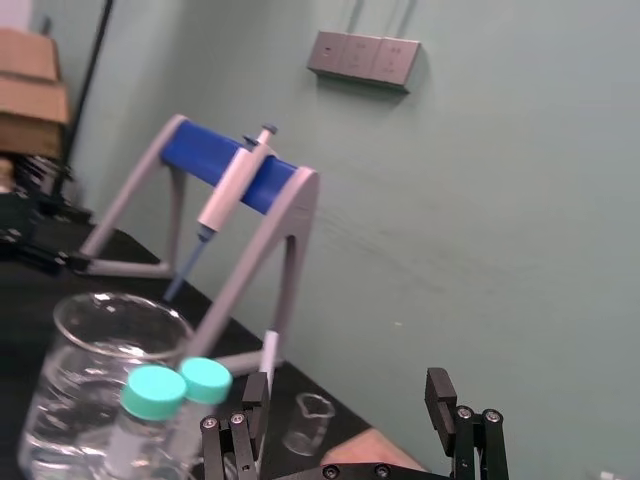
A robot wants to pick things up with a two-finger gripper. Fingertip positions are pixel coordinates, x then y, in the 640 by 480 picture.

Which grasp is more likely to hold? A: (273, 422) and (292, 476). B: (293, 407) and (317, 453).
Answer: B

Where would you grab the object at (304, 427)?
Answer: [[279, 415], [331, 441]]

